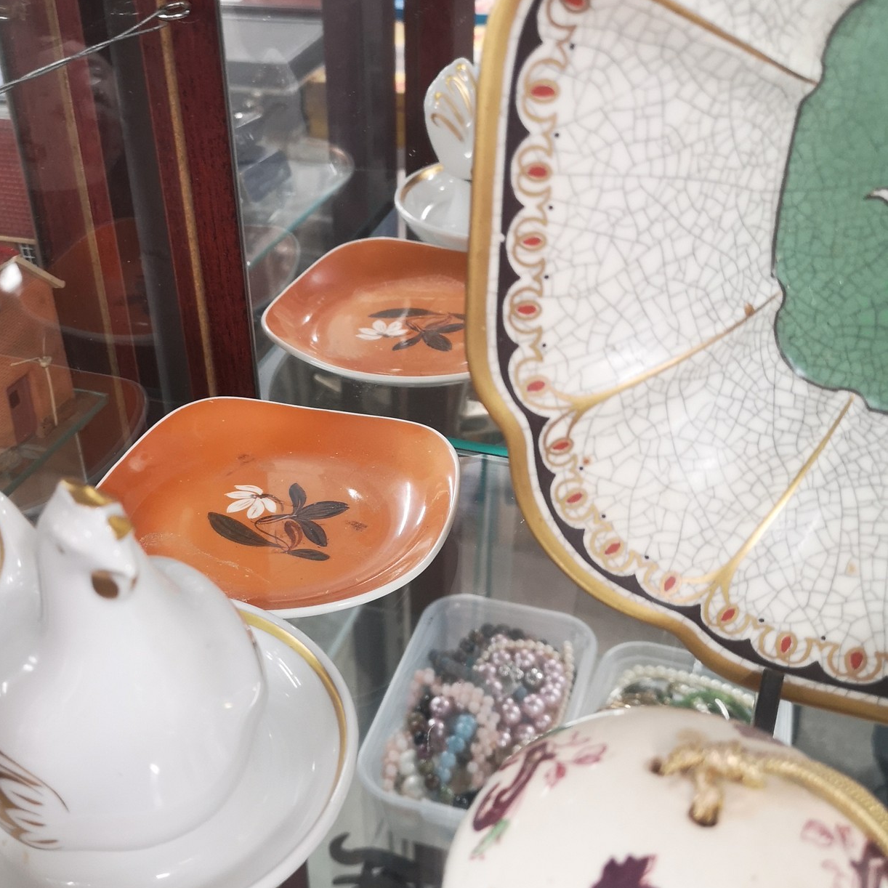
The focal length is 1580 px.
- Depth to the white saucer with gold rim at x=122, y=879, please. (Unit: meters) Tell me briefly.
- About 0.444 m.
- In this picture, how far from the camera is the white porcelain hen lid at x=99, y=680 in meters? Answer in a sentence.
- It's about 0.413 m away.
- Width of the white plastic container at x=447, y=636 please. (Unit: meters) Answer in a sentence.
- My estimate is 0.089 m.
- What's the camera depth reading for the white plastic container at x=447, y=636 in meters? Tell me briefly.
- 0.575 m or so.
